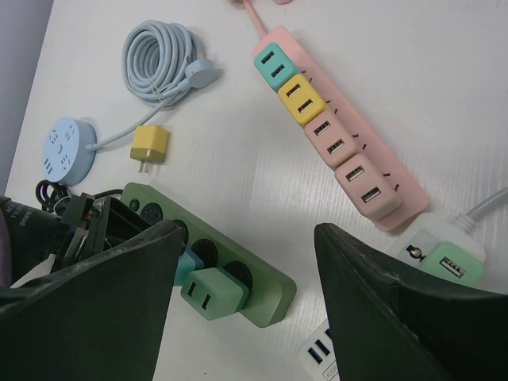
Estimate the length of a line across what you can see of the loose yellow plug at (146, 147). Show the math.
Actual size ~ 4.5 cm
Edge pixels: (132, 145), (165, 151)
Apparent size = sqrt((165 - 132)**2 + (151 - 145)**2) = 34 px
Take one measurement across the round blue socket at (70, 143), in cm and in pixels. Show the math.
Actual size ~ 10.4 cm
Edge pixels: (60, 183), (77, 119)
Apparent size = sqrt((77 - 60)**2 + (183 - 119)**2) = 66 px
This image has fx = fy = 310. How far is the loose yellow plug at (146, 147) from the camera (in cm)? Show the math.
Distance = focal length * actual size / apparent size = 310 * 4.5 / 34 = 41.0 cm
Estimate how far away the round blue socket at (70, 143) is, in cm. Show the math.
Distance = focal length * actual size / apparent size = 310 * 10.4 / 66 = 48.8 cm
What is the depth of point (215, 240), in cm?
31.4
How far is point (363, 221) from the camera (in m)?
0.27
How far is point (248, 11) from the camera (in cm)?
38.3
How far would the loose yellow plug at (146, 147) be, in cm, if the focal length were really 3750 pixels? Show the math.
Distance = focal length * actual size / apparent size = 3750 * 4.5 / 34 = 496.3 cm
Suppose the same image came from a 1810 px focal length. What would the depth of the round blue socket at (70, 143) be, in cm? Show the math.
Distance = focal length * actual size / apparent size = 1810 * 10.4 / 66 = 285.2 cm
